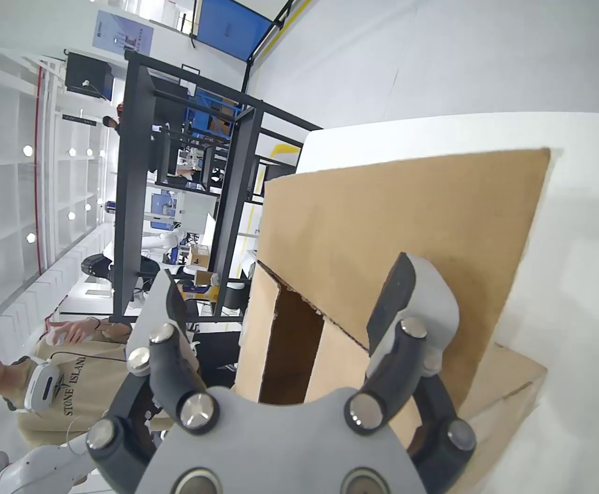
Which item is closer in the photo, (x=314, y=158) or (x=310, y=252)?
(x=310, y=252)

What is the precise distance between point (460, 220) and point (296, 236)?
13.6 cm

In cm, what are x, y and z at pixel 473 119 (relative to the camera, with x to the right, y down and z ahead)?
(20.6, -14.9, 24.2)

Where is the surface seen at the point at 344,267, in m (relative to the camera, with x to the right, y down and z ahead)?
(0.033, 0.015, 0.153)

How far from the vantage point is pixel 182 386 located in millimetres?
63

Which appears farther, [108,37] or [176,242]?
[108,37]

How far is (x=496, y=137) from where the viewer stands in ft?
0.722

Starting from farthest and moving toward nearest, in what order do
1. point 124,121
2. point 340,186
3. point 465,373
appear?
point 124,121 > point 340,186 > point 465,373

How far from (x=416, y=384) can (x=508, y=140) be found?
0.910 ft

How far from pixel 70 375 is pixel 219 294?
56.2cm

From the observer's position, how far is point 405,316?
7.7 cm

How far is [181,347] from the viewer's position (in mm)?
75

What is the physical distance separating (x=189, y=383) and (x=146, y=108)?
0.845 metres

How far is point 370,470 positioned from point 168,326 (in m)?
0.072

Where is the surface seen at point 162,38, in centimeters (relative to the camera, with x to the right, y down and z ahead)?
(-169.5, -266.3, 256.3)

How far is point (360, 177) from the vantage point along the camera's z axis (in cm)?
14.1

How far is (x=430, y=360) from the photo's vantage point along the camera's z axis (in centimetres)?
7.4

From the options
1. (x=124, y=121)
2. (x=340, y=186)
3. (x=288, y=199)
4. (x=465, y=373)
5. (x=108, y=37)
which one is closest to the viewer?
(x=465, y=373)

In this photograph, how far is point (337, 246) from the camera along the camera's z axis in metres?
0.159

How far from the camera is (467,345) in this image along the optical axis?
8.9cm

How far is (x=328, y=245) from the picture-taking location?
16.8 cm

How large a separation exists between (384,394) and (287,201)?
191 millimetres

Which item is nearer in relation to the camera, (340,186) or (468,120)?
(340,186)
